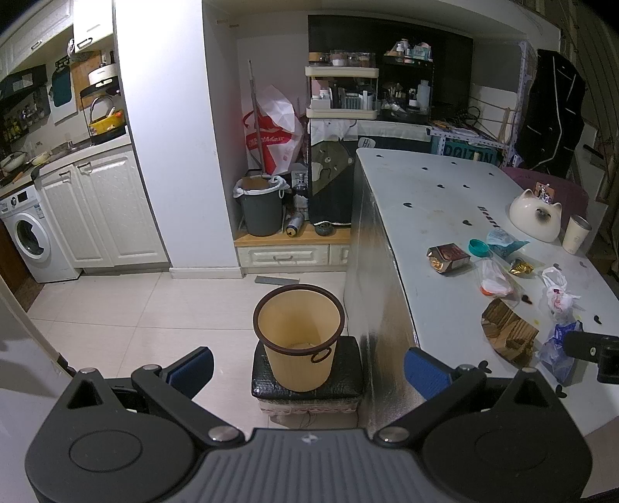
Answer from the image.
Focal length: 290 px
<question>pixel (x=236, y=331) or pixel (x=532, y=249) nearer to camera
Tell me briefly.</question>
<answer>Pixel (x=532, y=249) is the nearer one.</answer>
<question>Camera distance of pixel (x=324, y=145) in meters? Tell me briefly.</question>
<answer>Estimated at 1.23 metres.</answer>
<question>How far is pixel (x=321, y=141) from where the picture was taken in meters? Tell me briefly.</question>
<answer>Roughly 1.22 metres.</answer>
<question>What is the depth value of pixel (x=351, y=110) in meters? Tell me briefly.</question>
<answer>It's 1.12 metres away.</answer>
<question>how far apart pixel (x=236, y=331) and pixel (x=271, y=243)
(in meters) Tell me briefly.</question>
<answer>About 0.48 metres.</answer>
